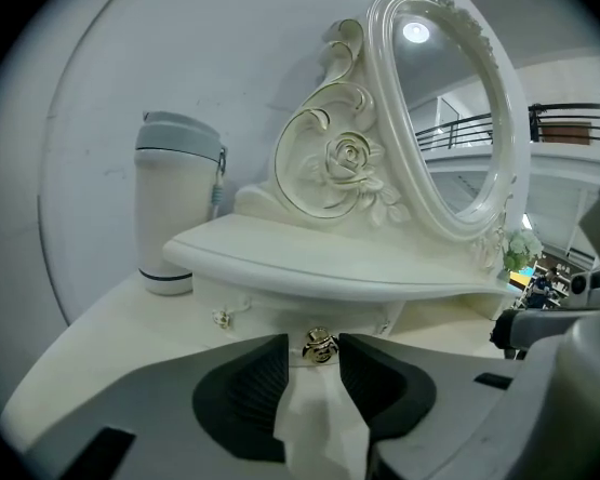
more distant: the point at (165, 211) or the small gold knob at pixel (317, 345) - The point at (165, 211).
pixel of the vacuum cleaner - Vacuum cleaner not found.
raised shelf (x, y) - (325, 257)
